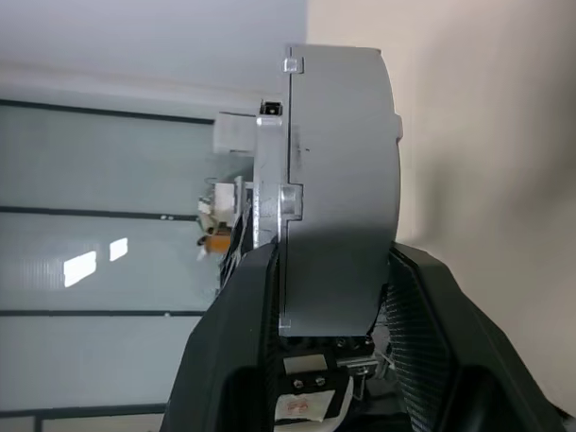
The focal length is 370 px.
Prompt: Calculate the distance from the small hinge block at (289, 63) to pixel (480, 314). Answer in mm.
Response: Close to 73 millimetres.

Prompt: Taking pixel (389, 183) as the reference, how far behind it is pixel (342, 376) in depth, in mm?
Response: About 76 millimetres.

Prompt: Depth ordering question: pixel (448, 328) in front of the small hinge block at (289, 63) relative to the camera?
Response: yes

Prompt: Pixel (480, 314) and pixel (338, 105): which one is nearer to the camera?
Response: Pixel (480, 314) is closest.

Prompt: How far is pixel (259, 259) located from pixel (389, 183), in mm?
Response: Estimated: 35 millimetres.

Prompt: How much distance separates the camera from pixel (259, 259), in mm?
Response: I'd estimate 79 millimetres.

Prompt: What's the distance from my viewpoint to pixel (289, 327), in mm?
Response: About 94 millimetres from the camera.

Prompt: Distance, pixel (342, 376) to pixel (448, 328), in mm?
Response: Around 113 millimetres, point to point.

